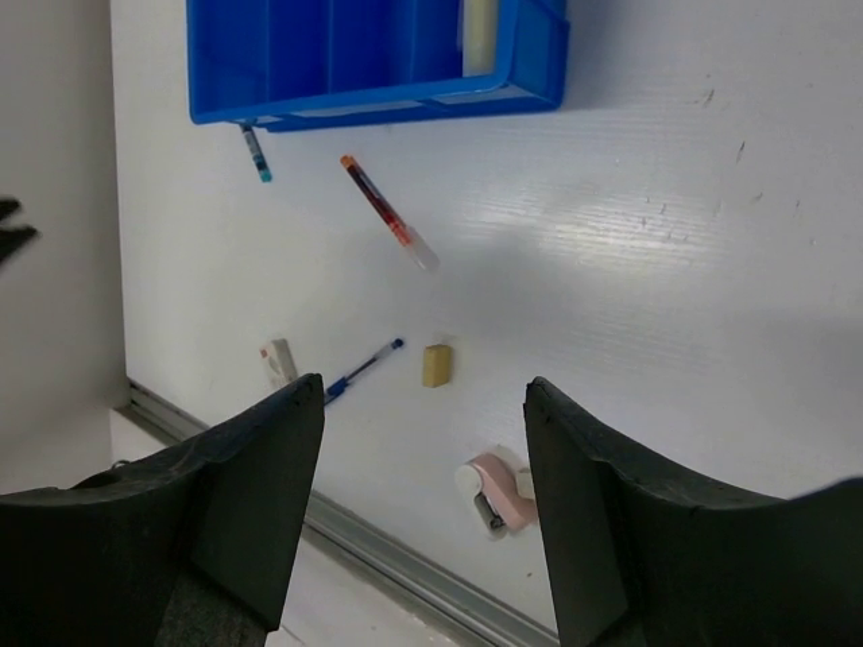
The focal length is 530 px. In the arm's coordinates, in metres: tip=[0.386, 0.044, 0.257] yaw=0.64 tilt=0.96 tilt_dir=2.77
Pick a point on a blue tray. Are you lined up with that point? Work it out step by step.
Blue tray: at (279, 66)
Where the gripper would land if lowered straight down: (663, 317)
Offset right in the picture ~ -0.310 m
Offset up in the picture ~ 0.205 m
Picture right, in the arm's axes = (cos(yaw), sin(yaw)) = (cos(0.64), sin(0.64)) = (0.802, 0.597)
Picture up, in the arm's axes = (-sin(yaw), cos(yaw)) = (-0.597, 0.802)
Move = offset right * picture right + offset up * picture up = -0.310 * (0.802, 0.597) + 0.205 * (-0.597, 0.802) = (-0.371, -0.021) m
Target = tip + move = (0.386, 0.044) + (-0.371, -0.021) = (0.015, 0.023) m
Distance to move = sqrt((-0.371)**2 + (-0.021)**2) = 0.372 m
Lined up (within 0.02 m)? 0.372 >= 0.02, so no
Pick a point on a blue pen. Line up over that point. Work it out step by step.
Blue pen: at (340, 387)
Where the gripper would land if lowered straight down: (663, 317)
Offset right in the picture ~ -0.307 m
Offset up in the picture ~ -0.089 m
Picture right, in the arm's axes = (cos(yaw), sin(yaw)) = (cos(0.64), sin(0.64)) = (0.802, 0.597)
Picture up, in the arm's axes = (-sin(yaw), cos(yaw)) = (-0.597, 0.802)
Move = offset right * picture right + offset up * picture up = -0.307 * (0.802, 0.597) + (-0.089) * (-0.597, 0.802) = (-0.193, -0.255) m
Target = tip + move = (0.386, 0.044) + (-0.193, -0.255) = (0.193, -0.211) m
Distance to move = sqrt((-0.193)**2 + (-0.255)**2) = 0.320 m
Lined up already (within 0.02 m)? 0.320 >= 0.02, so no
